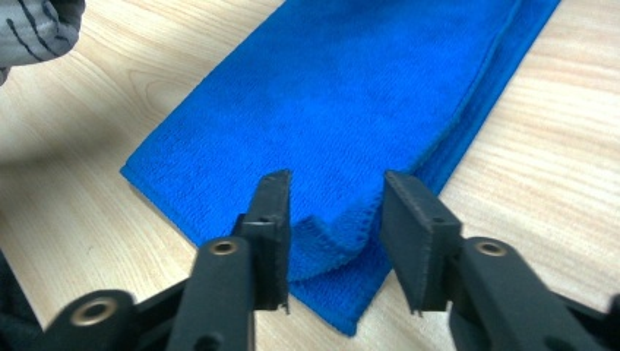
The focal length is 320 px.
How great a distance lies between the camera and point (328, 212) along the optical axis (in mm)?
129

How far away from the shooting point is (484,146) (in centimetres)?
14.4

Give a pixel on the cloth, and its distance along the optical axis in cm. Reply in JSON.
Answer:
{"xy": [351, 88], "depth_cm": 17.3}

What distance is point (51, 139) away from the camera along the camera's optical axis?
0.220 meters

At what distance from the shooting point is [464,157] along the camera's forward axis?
0.144 meters

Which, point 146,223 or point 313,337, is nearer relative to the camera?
point 313,337

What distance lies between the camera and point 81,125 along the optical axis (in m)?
0.220

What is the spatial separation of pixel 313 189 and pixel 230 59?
0.115 metres

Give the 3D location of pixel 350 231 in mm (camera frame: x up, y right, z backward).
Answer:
(-20, 14, -111)

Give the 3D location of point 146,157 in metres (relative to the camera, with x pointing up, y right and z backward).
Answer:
(0.010, -0.091, -0.178)

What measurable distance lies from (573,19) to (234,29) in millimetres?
208

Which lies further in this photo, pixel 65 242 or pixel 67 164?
pixel 67 164

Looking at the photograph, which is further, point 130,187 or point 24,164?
point 24,164

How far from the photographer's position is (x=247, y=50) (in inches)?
8.11

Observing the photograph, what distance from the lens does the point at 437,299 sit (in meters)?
0.072

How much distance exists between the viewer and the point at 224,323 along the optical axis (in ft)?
0.161

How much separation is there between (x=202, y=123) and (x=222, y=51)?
72mm

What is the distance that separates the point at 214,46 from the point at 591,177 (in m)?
0.230
